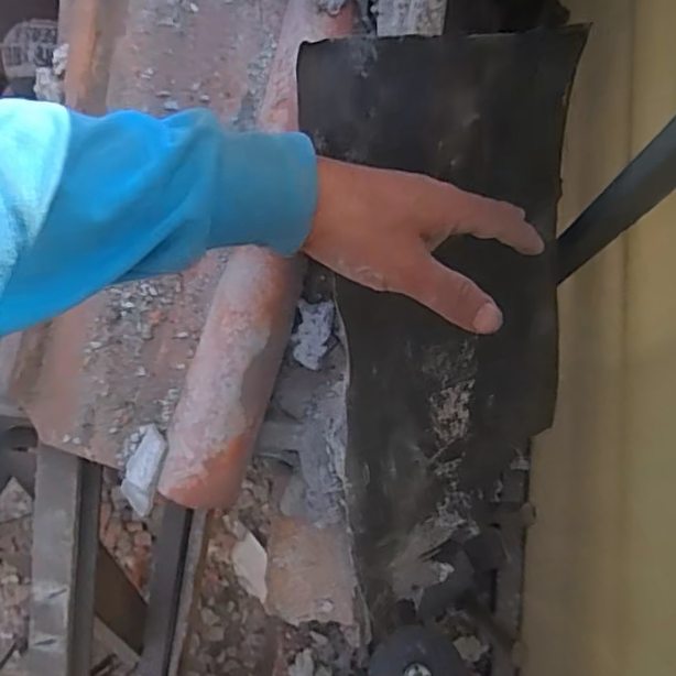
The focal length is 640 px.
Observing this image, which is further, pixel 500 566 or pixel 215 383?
pixel 500 566

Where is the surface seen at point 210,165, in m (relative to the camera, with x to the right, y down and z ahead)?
(-0.055, -0.075, 0.280)

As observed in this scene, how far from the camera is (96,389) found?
549 mm

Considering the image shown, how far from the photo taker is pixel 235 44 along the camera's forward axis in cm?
49.5

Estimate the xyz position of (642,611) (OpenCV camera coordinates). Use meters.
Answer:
(0.452, 0.406, 0.954)

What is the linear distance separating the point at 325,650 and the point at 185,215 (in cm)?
66.4

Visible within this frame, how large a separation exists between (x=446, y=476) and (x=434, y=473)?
19 mm

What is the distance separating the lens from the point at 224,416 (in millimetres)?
516

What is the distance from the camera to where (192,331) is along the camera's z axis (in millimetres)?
539

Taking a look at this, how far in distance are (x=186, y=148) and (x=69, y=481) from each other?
1.477 ft

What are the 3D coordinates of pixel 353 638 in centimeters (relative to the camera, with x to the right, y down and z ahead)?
(1.7, 32.4, 69.4)

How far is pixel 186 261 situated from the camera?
30.8 centimetres

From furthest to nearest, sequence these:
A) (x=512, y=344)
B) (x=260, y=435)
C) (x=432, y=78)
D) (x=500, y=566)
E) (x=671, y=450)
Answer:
(x=671, y=450), (x=500, y=566), (x=260, y=435), (x=512, y=344), (x=432, y=78)

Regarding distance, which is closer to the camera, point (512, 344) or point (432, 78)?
point (432, 78)

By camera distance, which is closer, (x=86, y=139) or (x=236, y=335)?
(x=86, y=139)

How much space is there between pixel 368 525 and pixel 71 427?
0.878 ft

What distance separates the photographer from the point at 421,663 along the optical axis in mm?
696

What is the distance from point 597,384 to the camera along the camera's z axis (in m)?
0.635

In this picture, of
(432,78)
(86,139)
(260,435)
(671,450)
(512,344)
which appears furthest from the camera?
(671,450)

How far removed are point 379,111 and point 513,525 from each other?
604mm

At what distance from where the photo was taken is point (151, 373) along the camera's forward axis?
547mm

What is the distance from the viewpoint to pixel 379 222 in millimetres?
316

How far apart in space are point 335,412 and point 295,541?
15.1 centimetres
